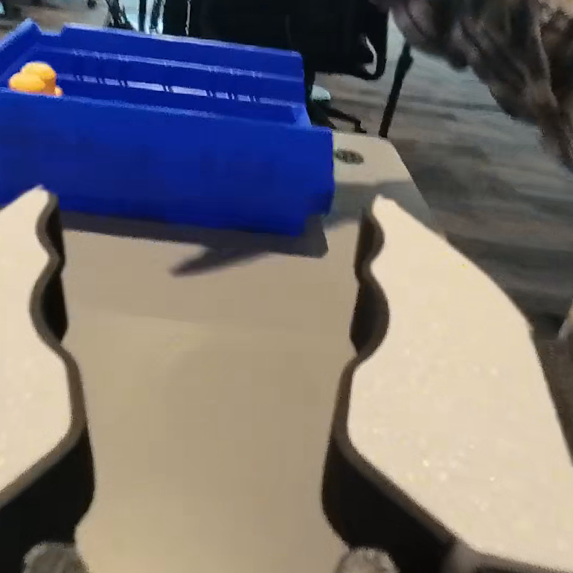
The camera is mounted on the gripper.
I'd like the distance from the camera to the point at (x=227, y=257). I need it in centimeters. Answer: about 46.7 centimetres
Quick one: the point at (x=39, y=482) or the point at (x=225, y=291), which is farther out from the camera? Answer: the point at (x=225, y=291)
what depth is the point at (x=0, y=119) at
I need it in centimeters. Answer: about 40.9 centimetres
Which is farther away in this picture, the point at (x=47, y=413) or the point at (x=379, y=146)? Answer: the point at (x=379, y=146)
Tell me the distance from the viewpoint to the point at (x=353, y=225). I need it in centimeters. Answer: about 54.5 centimetres
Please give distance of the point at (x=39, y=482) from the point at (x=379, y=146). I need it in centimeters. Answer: about 69.2 centimetres
